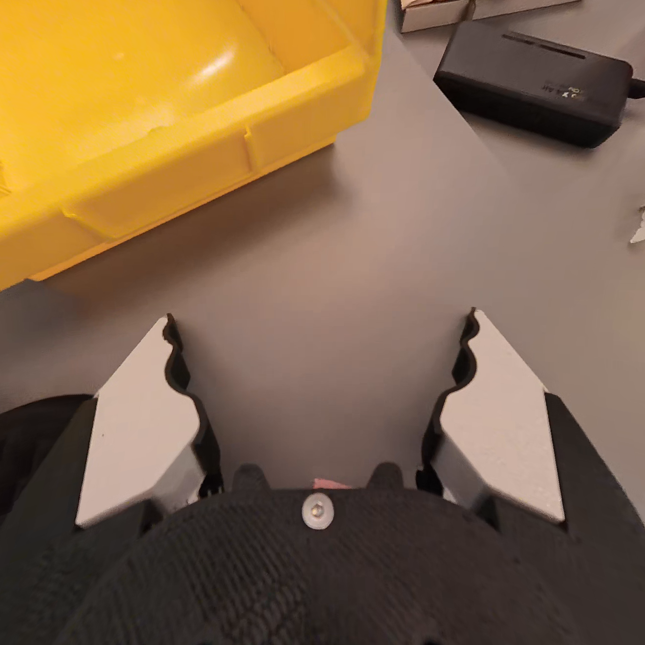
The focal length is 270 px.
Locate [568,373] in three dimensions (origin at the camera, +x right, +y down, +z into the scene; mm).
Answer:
(123, 26, 135)

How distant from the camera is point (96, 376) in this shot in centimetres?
13.8

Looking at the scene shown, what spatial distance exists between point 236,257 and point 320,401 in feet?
0.298

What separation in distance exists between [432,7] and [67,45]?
26.8 centimetres

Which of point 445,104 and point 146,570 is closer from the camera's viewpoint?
point 146,570

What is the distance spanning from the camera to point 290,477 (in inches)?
4.98

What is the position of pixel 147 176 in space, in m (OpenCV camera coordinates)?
(-0.069, -0.058, 0.107)

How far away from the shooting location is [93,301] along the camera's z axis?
0.480ft

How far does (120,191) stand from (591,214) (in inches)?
11.06

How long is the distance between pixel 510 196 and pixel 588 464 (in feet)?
0.495

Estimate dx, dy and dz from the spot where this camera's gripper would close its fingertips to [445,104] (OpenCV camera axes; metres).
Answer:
(0.080, -0.125, 0.019)

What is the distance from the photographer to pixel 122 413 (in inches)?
2.89

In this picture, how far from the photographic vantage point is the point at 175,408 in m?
0.075

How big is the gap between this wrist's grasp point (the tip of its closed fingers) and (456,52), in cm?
21.1

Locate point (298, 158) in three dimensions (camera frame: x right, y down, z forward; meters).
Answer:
(-0.014, -0.096, 0.159)

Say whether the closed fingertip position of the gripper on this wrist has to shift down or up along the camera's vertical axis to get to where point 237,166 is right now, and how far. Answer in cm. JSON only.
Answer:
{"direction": "up", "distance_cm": 5.9}

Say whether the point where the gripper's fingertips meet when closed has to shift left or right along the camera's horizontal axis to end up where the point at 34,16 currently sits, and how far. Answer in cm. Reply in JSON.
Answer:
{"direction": "left", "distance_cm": 19.9}

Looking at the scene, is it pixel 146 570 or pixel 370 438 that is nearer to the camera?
pixel 146 570

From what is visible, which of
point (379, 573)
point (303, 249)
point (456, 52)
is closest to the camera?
point (379, 573)

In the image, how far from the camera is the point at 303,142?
132 millimetres

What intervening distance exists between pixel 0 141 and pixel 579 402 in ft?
1.176

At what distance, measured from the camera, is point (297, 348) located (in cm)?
14.0

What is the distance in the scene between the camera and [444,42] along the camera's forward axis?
22.5 cm

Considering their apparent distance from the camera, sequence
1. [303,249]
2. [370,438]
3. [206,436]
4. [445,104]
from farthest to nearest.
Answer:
[445,104] → [303,249] → [370,438] → [206,436]

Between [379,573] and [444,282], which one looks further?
[444,282]

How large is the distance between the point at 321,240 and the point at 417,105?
111 millimetres

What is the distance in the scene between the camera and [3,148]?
0.544ft
